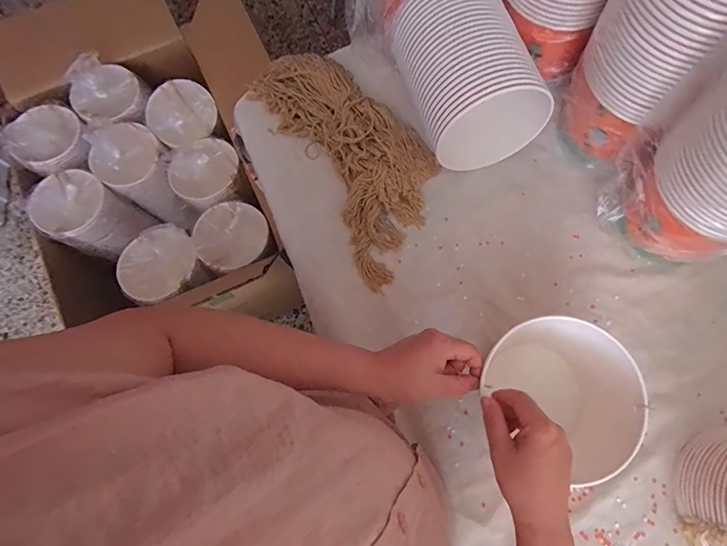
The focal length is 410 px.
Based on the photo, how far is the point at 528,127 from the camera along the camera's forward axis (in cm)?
58.3

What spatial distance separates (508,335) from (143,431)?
1.094 feet

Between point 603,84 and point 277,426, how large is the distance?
1.696ft

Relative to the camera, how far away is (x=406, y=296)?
1.906 feet

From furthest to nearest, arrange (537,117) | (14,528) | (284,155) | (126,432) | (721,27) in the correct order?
1. (284,155)
2. (537,117)
3. (721,27)
4. (126,432)
5. (14,528)

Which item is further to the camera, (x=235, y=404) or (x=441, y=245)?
(x=441, y=245)

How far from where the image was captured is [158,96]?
1103 millimetres

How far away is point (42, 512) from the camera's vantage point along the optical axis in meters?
0.16

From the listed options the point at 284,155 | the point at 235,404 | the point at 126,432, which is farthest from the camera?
the point at 284,155

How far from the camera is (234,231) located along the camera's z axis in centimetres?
96.3

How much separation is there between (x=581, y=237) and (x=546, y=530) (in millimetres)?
402

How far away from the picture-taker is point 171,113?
42.29 inches

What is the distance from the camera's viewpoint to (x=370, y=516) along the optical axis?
0.25 m

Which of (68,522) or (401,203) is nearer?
(68,522)

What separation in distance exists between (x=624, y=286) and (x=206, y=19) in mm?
1162

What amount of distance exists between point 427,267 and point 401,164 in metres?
0.15

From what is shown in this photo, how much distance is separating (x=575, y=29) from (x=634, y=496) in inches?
23.51

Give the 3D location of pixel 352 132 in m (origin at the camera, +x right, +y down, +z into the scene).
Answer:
(-0.012, -0.203, 0.602)

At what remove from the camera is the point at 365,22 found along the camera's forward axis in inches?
25.32

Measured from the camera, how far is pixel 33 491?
16.1 centimetres

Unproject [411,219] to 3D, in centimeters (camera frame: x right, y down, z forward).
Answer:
(7.4, -7.9, 60.3)

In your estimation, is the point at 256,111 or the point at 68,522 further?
the point at 256,111

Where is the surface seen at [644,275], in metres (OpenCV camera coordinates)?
(0.400, 0.003, 0.543)
